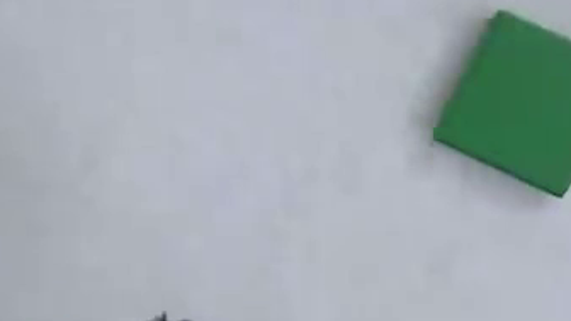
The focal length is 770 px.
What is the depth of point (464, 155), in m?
0.198
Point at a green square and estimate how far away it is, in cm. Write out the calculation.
Position in the image: (534, 99)
Opposite edges: (502, 169), (565, 37)
Apparent size = √((565 − 502)² + (169 − 37)²) = 146 px
Actual size ≈ 3.4 cm
Depth = focal length × actual size ÷ apparent size = 770 × 3.4 ÷ 146 = 17.9 cm
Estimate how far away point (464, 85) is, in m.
0.191
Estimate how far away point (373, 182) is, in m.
0.204
